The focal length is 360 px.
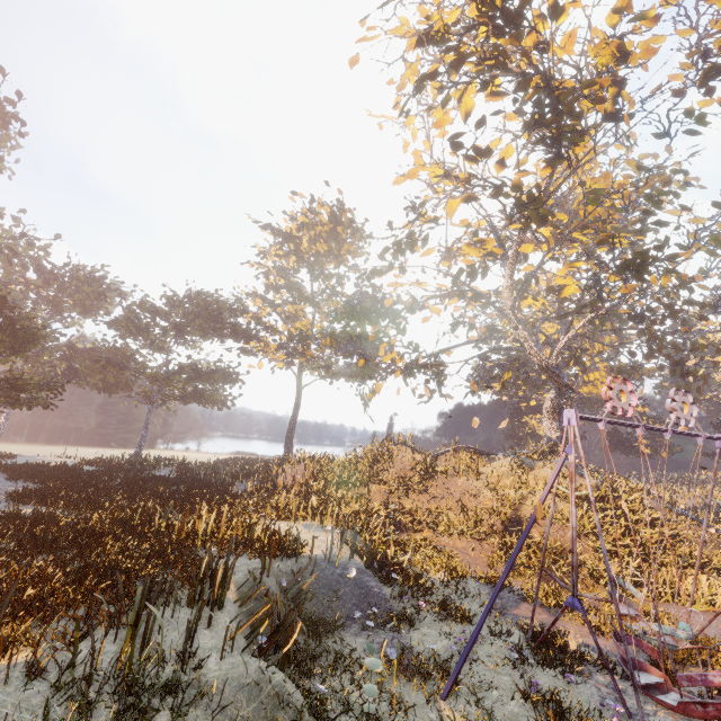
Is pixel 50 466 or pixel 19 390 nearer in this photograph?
pixel 19 390

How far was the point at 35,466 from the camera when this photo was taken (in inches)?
851

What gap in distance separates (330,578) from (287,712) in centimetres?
540

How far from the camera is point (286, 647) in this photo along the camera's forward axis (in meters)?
7.29

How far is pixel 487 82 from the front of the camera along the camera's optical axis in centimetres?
1506

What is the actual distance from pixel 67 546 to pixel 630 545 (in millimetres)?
21589

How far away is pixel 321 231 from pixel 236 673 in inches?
1655

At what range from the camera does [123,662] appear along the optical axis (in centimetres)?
541

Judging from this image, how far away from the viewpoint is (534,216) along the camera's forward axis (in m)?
18.5

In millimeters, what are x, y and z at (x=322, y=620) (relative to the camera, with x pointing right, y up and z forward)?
(-994, -6837, 9492)

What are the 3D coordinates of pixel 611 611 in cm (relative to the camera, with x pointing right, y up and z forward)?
(838, -838, 1205)

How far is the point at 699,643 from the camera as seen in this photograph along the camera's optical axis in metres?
10.2

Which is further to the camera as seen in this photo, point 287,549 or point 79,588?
point 287,549

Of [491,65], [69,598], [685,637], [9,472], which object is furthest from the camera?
[9,472]

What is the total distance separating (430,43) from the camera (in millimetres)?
14766

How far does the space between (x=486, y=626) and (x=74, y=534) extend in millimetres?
12280

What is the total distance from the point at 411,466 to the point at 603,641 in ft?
44.0

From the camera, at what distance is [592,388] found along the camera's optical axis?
44.9 metres

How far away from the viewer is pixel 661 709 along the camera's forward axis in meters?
7.91

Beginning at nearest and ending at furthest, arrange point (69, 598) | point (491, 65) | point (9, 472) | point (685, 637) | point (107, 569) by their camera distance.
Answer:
1. point (69, 598)
2. point (107, 569)
3. point (685, 637)
4. point (491, 65)
5. point (9, 472)

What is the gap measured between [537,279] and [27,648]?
29101 millimetres

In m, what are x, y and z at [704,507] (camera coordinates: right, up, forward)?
(35.50, -15.17, 37.19)

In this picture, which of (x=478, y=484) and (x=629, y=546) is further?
(x=478, y=484)
